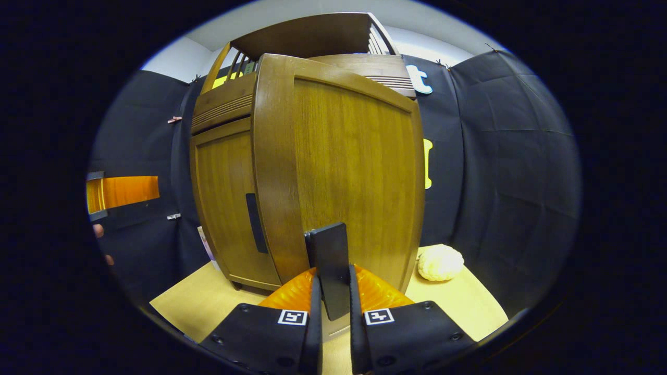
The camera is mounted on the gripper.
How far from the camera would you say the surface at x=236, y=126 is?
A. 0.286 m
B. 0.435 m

A.

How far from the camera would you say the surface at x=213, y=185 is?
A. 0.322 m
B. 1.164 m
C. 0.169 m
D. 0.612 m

A.

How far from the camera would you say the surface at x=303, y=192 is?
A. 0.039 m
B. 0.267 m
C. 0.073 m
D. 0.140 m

D.

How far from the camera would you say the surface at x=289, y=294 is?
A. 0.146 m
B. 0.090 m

B.

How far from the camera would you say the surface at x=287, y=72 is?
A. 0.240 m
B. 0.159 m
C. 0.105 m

C.

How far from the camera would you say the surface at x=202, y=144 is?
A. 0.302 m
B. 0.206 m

A.

